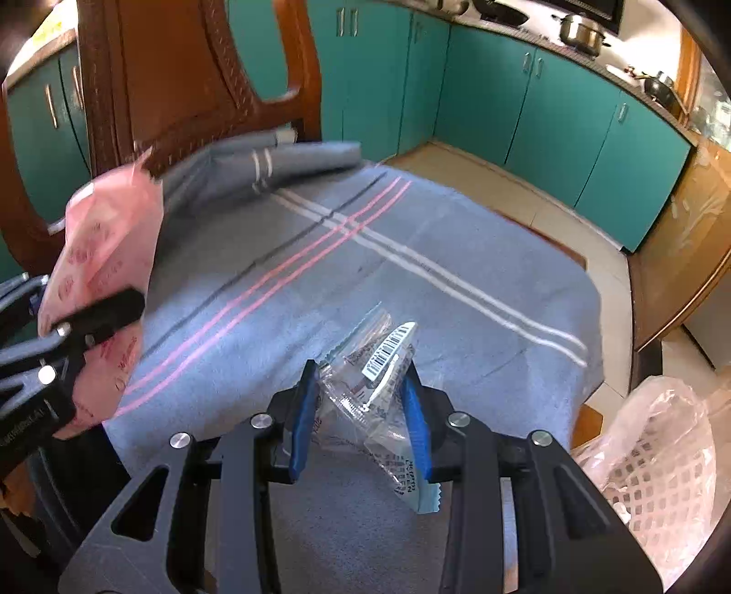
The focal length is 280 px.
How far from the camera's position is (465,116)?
3.746 feet

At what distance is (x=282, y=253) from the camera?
0.758 ft

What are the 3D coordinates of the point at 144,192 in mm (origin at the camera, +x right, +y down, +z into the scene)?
(-81, -39, 76)

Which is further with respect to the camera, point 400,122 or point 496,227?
point 400,122

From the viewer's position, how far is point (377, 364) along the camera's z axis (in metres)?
0.10

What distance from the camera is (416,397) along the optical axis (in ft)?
0.29

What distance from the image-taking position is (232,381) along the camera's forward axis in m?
0.16

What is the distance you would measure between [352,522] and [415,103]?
4.488 feet

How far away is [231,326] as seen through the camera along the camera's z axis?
0.602 feet

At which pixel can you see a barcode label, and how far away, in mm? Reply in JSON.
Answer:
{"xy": [386, 353], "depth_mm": 108}

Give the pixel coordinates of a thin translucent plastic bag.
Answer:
(658, 462)

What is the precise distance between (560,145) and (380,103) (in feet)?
2.78

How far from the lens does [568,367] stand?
158 millimetres

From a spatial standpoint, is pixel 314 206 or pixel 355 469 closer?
pixel 355 469

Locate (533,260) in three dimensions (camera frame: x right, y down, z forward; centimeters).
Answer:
(15.7, -3.3, 22.2)

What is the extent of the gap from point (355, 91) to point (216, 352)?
922 mm

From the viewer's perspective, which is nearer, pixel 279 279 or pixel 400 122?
pixel 279 279

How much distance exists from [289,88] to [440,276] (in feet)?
1.02

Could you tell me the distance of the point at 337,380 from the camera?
10.1 cm
